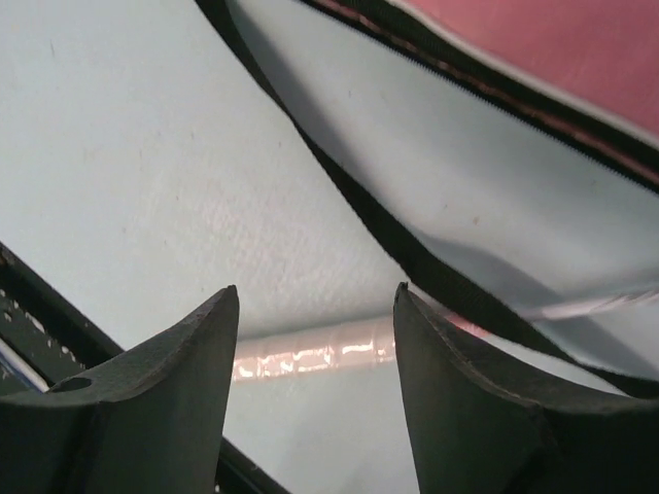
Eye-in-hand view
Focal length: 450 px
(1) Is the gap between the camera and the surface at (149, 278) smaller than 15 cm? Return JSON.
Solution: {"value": false}
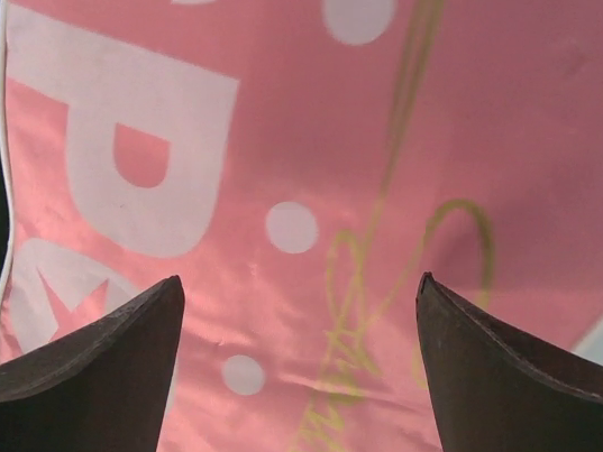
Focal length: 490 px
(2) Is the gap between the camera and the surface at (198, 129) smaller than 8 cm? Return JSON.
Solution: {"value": false}
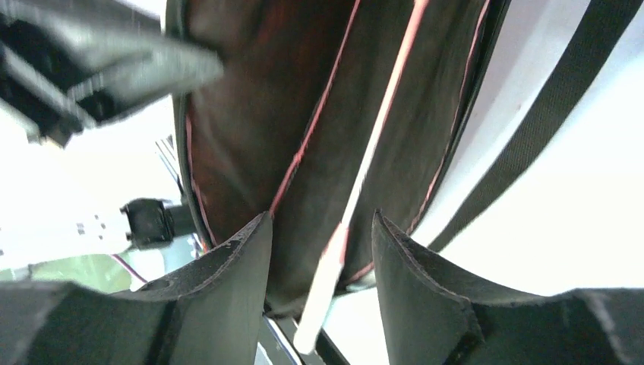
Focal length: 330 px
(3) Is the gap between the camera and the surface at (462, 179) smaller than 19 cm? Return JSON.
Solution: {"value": false}
